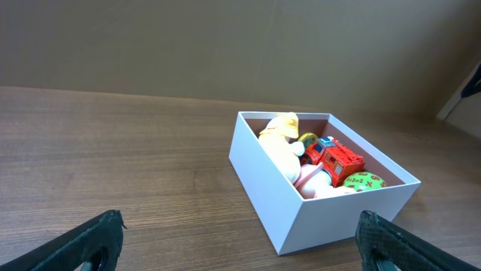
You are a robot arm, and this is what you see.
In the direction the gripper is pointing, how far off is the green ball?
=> Looks like 0.203 meters.
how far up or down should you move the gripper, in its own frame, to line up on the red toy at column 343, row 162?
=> It's 0.123 meters down in the gripper's frame.
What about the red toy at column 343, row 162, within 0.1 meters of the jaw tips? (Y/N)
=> N
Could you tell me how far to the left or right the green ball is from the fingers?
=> 0.168 meters right, roughly.
